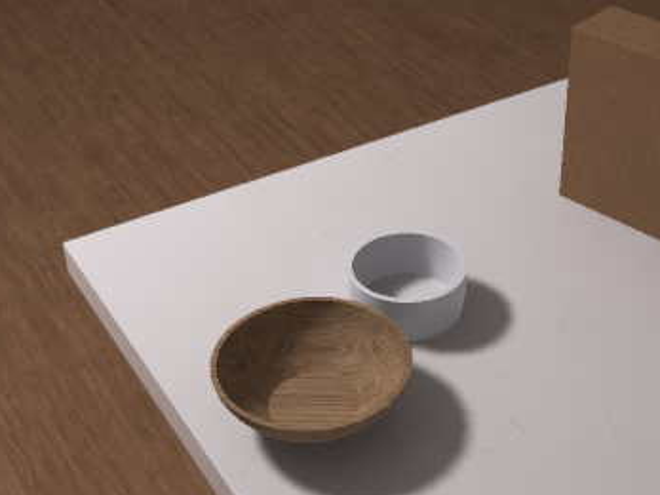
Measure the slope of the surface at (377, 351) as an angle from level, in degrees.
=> 50
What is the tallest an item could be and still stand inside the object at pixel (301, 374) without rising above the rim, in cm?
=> 4
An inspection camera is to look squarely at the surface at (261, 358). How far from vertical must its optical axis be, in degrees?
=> 45
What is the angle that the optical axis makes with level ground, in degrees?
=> 36
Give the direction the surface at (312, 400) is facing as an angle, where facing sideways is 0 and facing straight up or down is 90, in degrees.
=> 90
